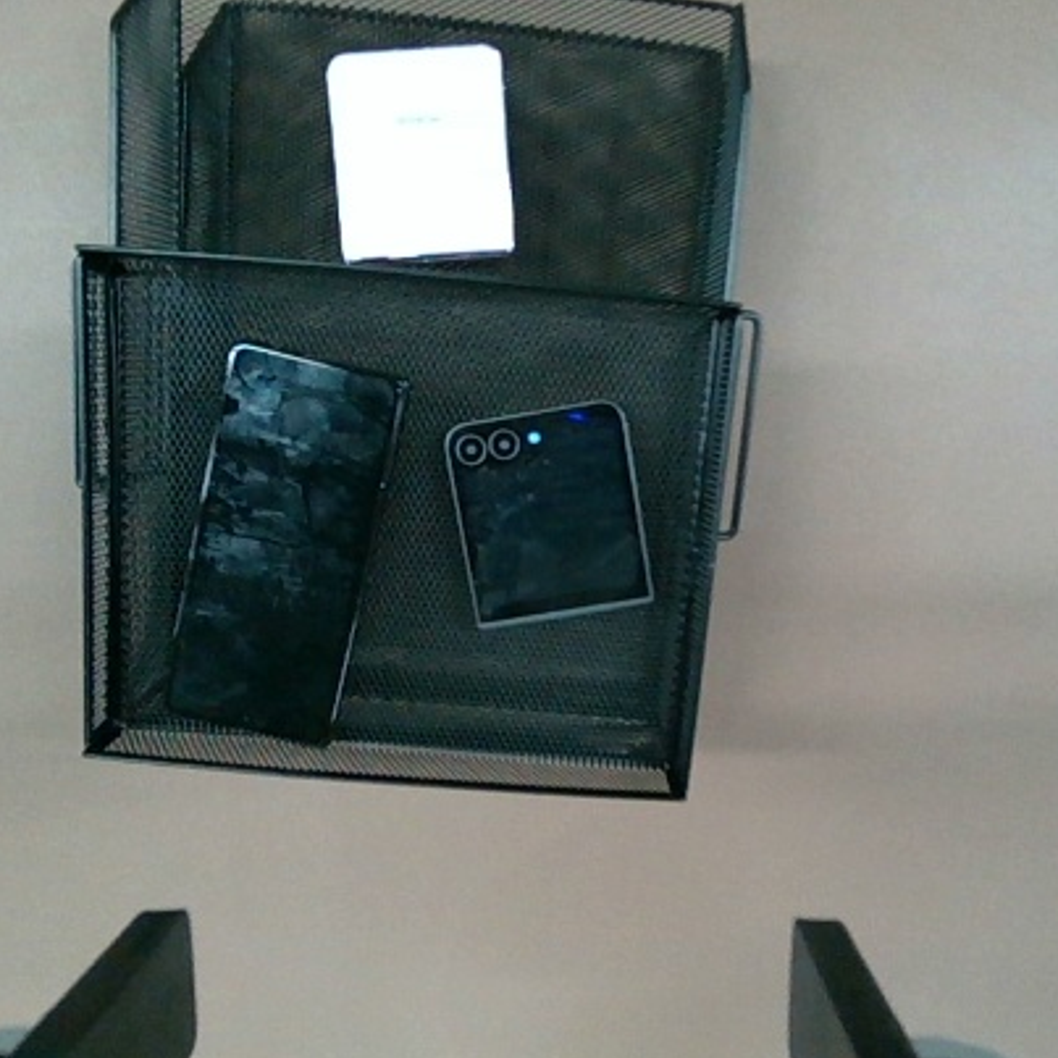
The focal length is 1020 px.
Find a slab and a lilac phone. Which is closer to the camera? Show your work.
Slab: at (279, 539), depth ~ 40.7 cm
Lilac phone: at (423, 153), depth ~ 50.3 cm
Comparison: 40.7 < 50.3
Answer: slab
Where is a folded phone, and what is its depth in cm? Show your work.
Position in the image: (550, 515)
Endpoints: (531, 412), (565, 614)
Span in pixels = sqrt((565 - 531)**2 + (614 - 412)**2) = 205 px
True span ~ 8.1 cm
Depth = focal length * true span / span in pixels = 1020 * 8.1 / 205 = 40.3 cm
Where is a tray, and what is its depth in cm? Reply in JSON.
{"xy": [381, 767], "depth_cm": 41.4}
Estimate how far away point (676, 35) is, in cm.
49.6
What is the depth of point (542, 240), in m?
0.516
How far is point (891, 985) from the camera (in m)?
0.601
